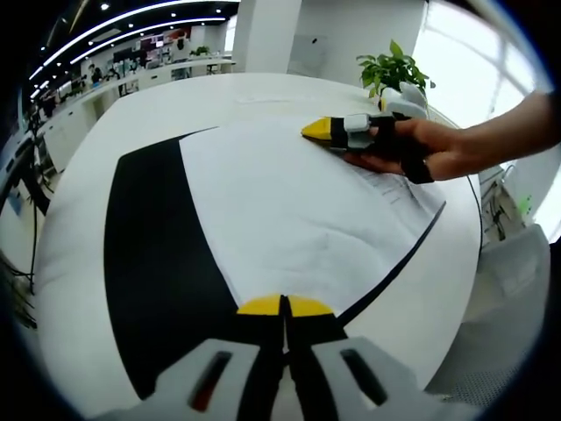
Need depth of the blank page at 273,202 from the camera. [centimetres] Somewhere near 17.8 centimetres.
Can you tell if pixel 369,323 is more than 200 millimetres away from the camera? Nope.
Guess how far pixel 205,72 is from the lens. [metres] Roughly 3.384 metres.
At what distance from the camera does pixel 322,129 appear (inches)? Its depth is about 8.8 inches.
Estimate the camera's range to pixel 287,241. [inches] 5.9 inches from the camera.
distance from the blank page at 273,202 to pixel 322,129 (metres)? I get 0.124 metres.
